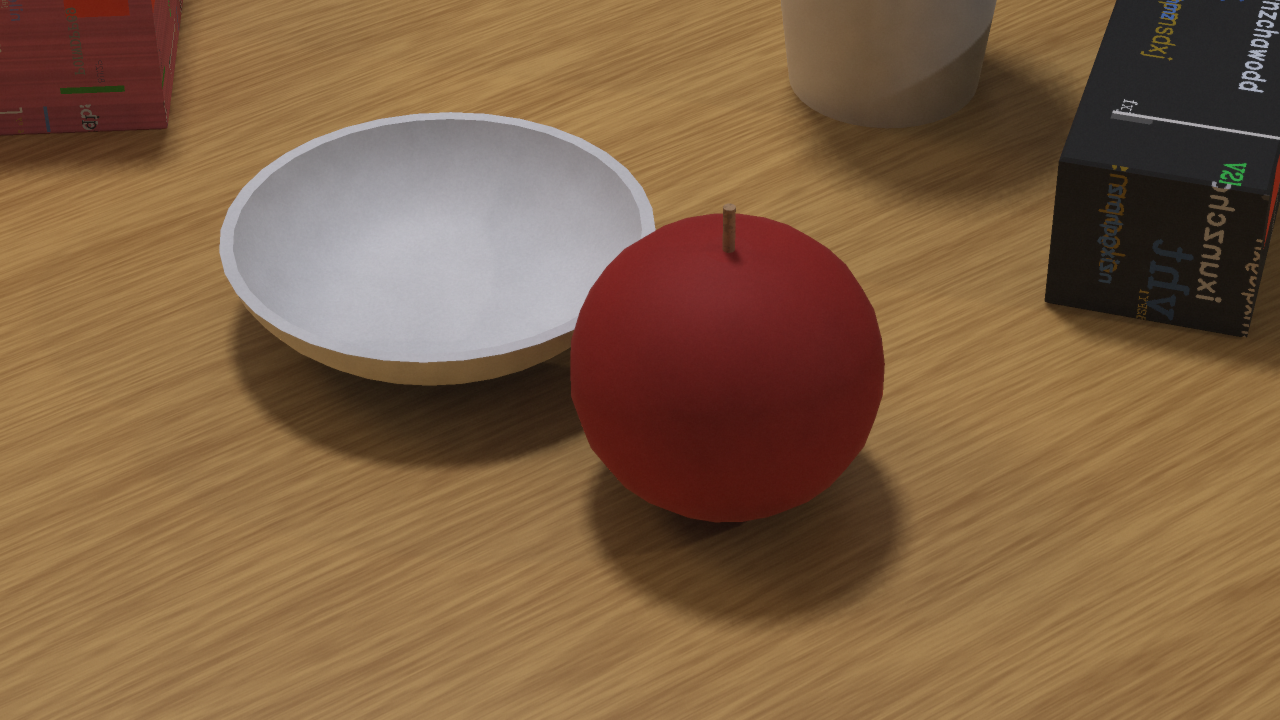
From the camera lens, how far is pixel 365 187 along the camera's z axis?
2.178 ft

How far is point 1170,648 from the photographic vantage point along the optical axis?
555 millimetres

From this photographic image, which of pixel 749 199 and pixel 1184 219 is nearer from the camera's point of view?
pixel 1184 219

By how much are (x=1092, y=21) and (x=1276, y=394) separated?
0.527 feet

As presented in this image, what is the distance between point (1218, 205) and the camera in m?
0.615

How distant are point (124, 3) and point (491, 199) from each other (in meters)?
0.103

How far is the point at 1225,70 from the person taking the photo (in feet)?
2.129

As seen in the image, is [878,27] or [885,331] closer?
[885,331]

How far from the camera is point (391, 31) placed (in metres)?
0.742

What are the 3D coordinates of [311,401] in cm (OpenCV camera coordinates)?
(-7.2, 0.9, 61.8)

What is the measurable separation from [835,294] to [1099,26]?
0.702 feet

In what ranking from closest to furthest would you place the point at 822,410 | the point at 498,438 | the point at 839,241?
1. the point at 822,410
2. the point at 498,438
3. the point at 839,241

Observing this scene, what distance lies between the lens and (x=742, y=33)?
74.1cm

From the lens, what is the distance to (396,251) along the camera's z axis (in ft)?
2.152

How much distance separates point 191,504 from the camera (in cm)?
59.1

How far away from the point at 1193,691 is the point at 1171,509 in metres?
0.054

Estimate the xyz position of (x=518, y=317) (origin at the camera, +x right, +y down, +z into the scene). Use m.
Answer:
(-0.027, -0.010, 0.635)

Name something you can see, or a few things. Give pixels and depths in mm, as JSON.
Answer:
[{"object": "bowl", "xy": [431, 244], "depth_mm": 658}]
